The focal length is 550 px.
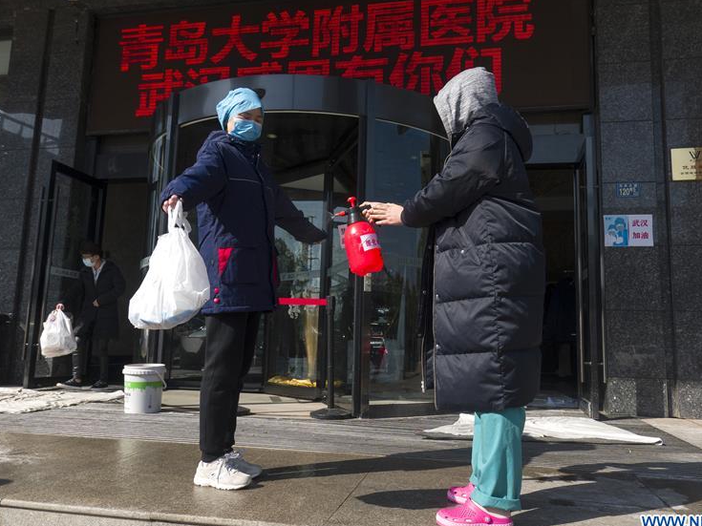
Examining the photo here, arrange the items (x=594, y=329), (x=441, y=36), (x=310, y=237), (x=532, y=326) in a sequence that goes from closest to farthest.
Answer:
(x=532, y=326) → (x=310, y=237) → (x=594, y=329) → (x=441, y=36)

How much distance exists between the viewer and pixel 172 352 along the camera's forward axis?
621cm

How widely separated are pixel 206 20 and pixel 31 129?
2.80 m

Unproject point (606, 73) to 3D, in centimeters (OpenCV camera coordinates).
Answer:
(280, -209, 595)

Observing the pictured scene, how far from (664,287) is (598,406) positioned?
4.90 feet

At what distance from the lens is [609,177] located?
18.8ft

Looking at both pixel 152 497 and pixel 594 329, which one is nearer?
pixel 152 497

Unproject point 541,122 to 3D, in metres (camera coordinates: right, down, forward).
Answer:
(2.21, -1.63, 6.30)

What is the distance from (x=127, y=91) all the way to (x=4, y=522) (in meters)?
6.31

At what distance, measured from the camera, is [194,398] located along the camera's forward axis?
5.82 meters

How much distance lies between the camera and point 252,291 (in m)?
2.55

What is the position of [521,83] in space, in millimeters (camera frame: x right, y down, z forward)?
(1957, -2065, 6241)

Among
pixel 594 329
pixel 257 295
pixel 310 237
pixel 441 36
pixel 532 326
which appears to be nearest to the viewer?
pixel 532 326

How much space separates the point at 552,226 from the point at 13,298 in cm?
984

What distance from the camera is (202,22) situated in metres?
7.23

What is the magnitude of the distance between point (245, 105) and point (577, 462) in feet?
9.06

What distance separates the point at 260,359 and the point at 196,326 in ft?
2.74

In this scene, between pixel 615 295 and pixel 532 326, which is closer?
pixel 532 326

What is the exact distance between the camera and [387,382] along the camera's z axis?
5135 millimetres

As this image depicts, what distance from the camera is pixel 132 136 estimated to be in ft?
24.6

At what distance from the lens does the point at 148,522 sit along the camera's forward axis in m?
2.14

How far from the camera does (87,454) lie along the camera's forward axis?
3.16 metres

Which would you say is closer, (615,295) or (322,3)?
(615,295)
